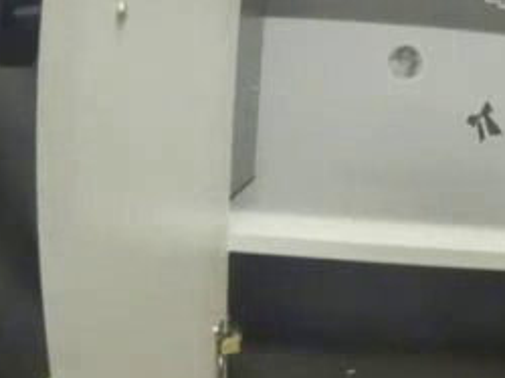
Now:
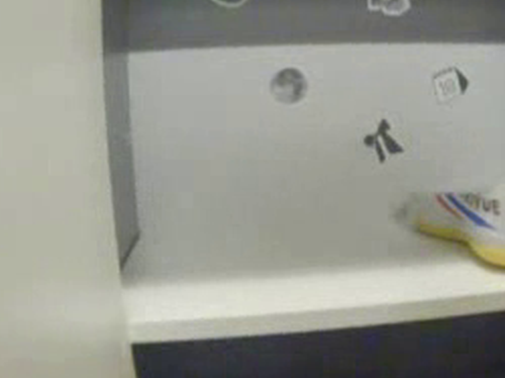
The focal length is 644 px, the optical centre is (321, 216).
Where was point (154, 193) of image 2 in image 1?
[273, 142]
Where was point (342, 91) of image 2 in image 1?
[453, 73]
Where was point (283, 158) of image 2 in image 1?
[392, 125]
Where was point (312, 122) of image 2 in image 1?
[422, 97]
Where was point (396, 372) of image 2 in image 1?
[464, 337]
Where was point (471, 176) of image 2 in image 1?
out of view
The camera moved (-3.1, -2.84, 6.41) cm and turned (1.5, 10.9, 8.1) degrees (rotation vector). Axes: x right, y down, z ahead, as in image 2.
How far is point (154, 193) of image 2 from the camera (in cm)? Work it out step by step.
Same point in image 1: (273, 142)
Lens distortion: too large to triangulate
Depth by eye ≈ 57.0 cm
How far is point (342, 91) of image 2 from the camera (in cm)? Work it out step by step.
Same point in image 1: (453, 73)
Lens distortion: too large to triangulate
Depth by eye ≈ 57.6 cm
